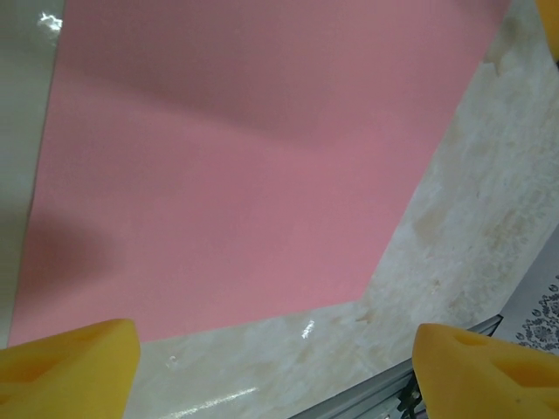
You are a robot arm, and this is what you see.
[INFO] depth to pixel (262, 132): 12.1 centimetres
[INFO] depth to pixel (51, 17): 7.3 centimetres
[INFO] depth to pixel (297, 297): 18.4 centimetres
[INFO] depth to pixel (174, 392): 15.8 centimetres
